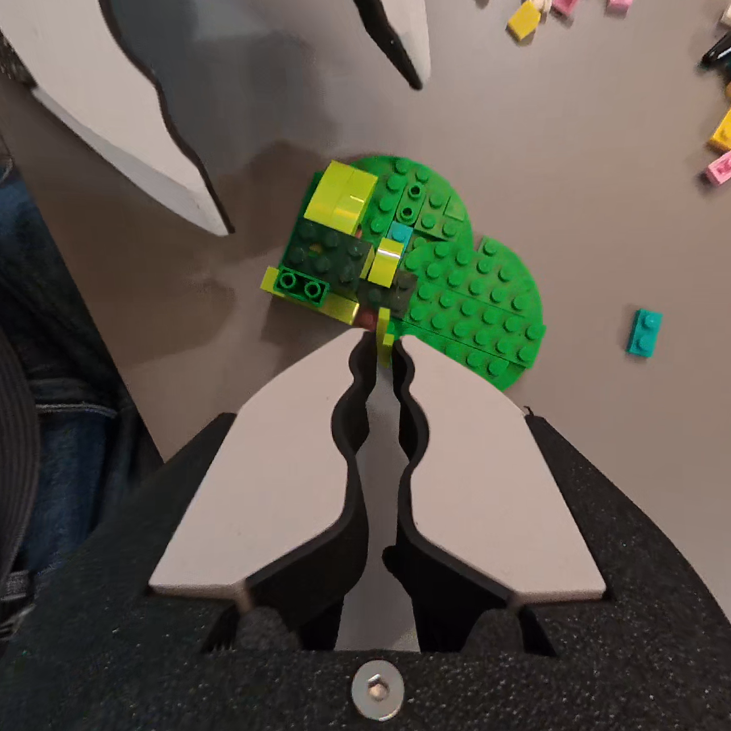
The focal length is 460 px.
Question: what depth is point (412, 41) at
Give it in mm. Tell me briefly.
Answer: In this image, the depth of point (412, 41) is roughly 132 mm.

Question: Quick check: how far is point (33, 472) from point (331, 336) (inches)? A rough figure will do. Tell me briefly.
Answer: distance from point (33, 472) to point (331, 336) is roughly 7 in

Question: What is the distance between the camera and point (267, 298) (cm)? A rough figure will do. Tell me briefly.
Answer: From the lens, point (267, 298) is about 17 cm away.

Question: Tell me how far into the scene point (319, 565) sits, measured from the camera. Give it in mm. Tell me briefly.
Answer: The estimated depth of point (319, 565) from the camera is 67 mm.

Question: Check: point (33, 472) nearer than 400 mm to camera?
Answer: Yes.

